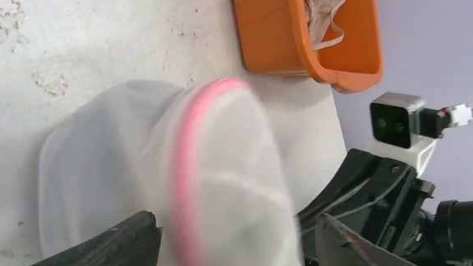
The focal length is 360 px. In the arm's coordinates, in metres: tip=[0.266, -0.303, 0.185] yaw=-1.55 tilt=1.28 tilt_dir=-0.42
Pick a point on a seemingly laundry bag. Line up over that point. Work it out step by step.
Seemingly laundry bag: at (227, 260)
Spot straight below the gripper: (223, 219)
Error right in the image ~ 0.002 m
Error up in the image ~ -0.017 m
Image right, in the arm's axes = (cos(yaw), sin(yaw)) = (cos(-1.55), sin(-1.55)) = (0.021, -1.000)
Image up, in the arm's axes = (-sin(yaw), cos(yaw)) = (1.000, 0.021)
Move = error right * image right + error up * image up = 0.002 * (0.021, -1.000) + (-0.017) * (1.000, 0.021) = (-0.017, -0.002) m
Target = tip + move = (0.266, -0.303) + (-0.017, -0.002) = (0.249, -0.305) m
Distance to move = sqrt((-0.017)**2 + (-0.002)**2) = 0.017 m
Already lined up (within 0.02 m)? 0.017 < 0.02, so yes
